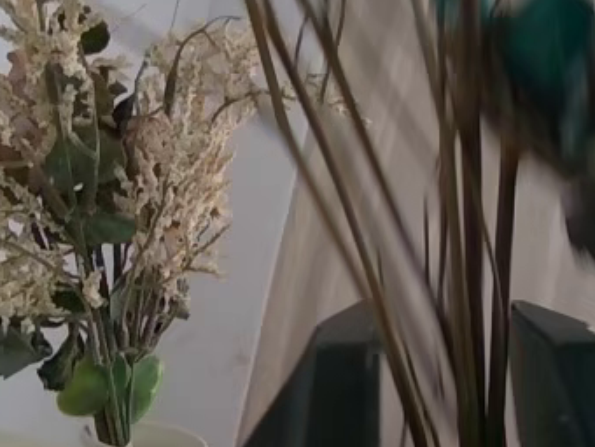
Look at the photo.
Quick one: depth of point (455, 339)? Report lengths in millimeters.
100 mm.

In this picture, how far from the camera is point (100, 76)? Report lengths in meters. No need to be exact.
0.22 m.

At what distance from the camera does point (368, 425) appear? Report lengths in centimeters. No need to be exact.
7 cm.

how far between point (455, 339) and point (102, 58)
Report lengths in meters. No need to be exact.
0.16 m.

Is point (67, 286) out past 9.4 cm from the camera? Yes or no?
Yes.

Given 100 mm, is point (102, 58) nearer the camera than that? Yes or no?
No.

